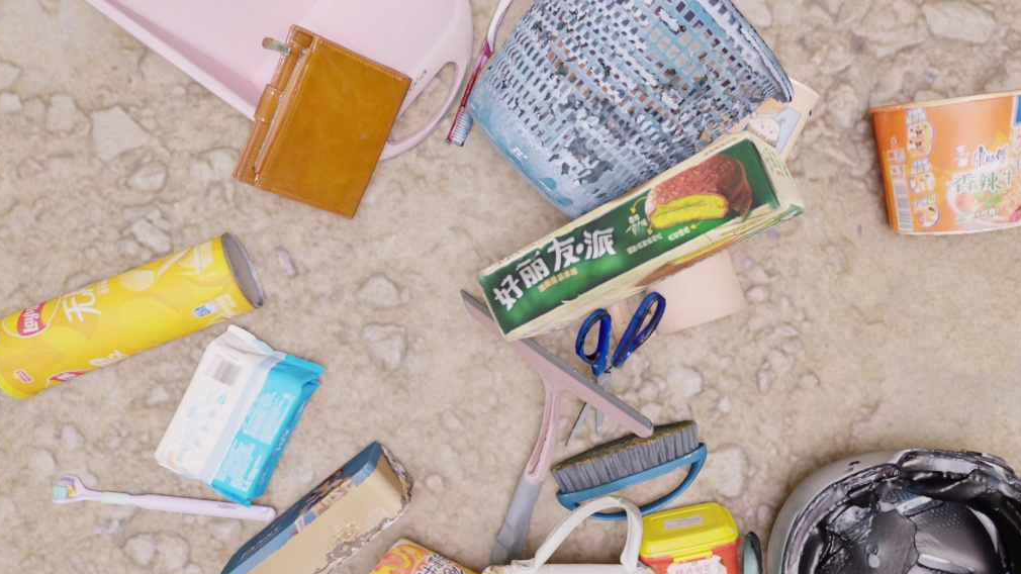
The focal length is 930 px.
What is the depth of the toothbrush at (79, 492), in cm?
82.0
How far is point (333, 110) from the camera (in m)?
0.725
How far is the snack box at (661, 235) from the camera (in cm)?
72.5
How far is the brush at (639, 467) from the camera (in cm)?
84.3
